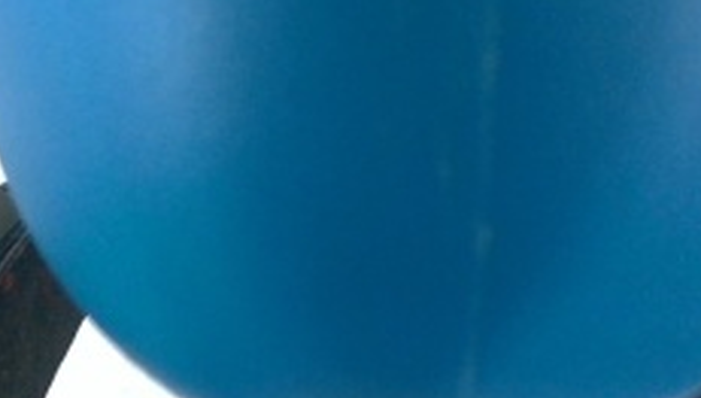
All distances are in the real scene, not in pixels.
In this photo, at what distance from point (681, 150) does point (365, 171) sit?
0.026 m

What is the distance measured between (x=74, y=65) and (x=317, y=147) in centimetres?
2.1

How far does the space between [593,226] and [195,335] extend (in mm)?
36

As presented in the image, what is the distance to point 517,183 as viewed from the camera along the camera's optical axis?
54 mm

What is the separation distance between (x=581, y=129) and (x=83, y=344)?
0.166 metres

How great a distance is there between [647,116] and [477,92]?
0.046ft

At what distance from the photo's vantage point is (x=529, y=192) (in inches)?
2.13

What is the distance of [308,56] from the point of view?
4.8 cm

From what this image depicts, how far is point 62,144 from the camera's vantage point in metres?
0.056

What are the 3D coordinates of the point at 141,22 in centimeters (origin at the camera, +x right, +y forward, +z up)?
(-1.6, 4.9, 1.4)

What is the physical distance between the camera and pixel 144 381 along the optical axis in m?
0.179

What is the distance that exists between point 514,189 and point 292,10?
0.022m

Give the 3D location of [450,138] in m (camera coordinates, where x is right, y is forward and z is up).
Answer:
(0.007, 0.051, 0.005)

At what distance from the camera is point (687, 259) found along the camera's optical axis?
61mm

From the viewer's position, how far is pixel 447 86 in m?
0.050

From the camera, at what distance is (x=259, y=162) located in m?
0.051

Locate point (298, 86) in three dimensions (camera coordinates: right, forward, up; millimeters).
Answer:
(-4, 49, 8)

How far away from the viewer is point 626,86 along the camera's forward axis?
0.052 meters
